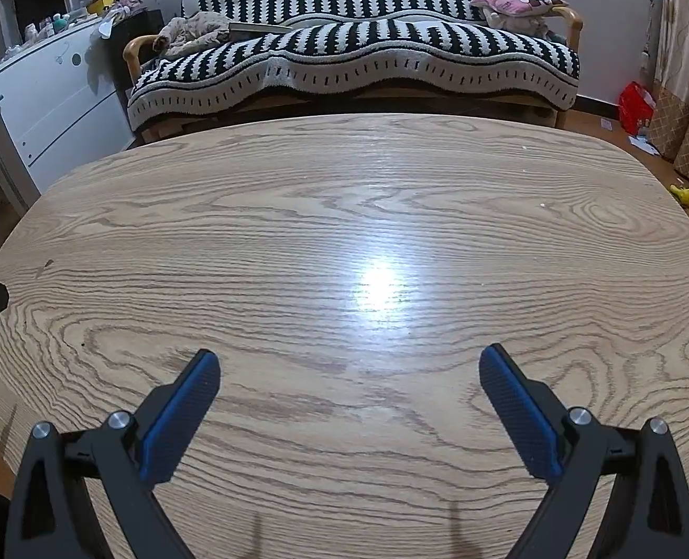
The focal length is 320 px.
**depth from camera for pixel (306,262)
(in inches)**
9.8

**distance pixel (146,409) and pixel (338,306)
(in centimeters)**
15.9

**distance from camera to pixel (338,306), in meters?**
0.223

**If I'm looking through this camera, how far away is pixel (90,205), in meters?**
0.363

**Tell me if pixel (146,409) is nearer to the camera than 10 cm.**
yes

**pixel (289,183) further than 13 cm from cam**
yes

